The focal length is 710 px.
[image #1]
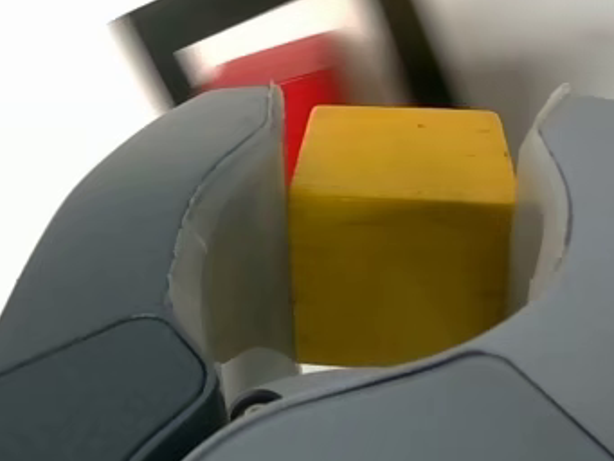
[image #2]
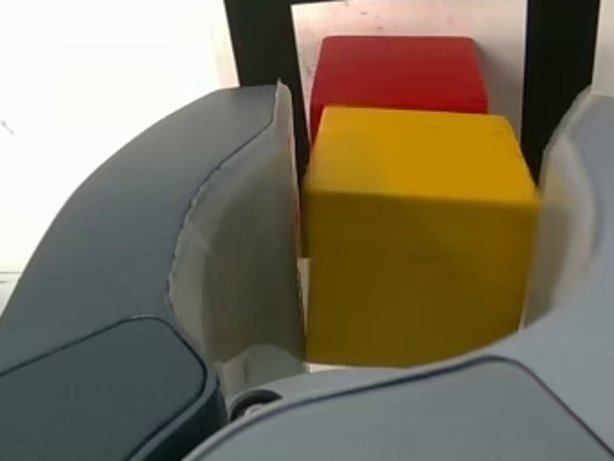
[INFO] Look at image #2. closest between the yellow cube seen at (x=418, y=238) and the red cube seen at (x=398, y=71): yellow cube
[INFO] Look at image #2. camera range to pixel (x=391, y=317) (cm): 12.6
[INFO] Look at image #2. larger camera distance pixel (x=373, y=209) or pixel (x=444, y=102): pixel (x=444, y=102)
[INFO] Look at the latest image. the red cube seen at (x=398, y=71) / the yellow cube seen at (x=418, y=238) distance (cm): 6.0
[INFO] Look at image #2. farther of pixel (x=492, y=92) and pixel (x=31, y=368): pixel (x=492, y=92)
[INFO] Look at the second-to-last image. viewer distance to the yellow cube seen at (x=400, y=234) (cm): 11.8
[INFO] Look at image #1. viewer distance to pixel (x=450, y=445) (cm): 5.8
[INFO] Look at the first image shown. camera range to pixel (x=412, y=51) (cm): 22.8
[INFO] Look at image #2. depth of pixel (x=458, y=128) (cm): 13.5
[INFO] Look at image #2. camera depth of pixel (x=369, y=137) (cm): 13.3
